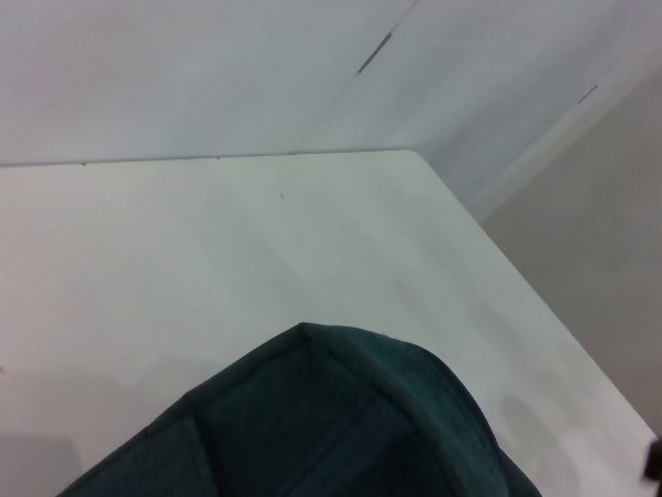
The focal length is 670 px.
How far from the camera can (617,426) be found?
0.722 metres

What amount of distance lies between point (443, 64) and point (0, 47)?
43.8 cm

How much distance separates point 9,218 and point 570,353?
604 mm

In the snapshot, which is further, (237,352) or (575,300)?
(575,300)

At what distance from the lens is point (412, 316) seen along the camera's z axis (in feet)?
2.000

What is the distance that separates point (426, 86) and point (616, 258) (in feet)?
3.072

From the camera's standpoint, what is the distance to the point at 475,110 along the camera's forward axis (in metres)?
0.852

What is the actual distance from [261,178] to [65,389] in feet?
0.943

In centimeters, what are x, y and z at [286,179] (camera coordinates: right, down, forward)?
(-4.1, -6.3, 61.2)

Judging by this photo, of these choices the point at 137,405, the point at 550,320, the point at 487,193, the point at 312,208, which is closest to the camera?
the point at 137,405

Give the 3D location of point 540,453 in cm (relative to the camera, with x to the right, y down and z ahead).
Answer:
(18.5, 18.1, 60.0)

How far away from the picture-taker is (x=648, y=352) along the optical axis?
1475mm

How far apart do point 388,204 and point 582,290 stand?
94.1 centimetres

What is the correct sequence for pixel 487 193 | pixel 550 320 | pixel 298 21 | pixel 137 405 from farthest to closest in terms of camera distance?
1. pixel 487 193
2. pixel 550 320
3. pixel 298 21
4. pixel 137 405

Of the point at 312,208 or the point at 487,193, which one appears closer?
the point at 312,208

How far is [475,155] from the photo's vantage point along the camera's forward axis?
104.6 cm

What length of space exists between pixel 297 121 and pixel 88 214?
21.7 centimetres

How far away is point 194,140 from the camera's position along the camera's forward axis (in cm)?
51.1

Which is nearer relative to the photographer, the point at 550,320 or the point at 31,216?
the point at 31,216

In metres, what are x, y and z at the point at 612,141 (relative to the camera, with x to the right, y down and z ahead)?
(0.575, -0.219, 1.401)

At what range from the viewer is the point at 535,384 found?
0.673 m

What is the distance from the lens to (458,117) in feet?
2.759

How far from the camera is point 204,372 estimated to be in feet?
1.348
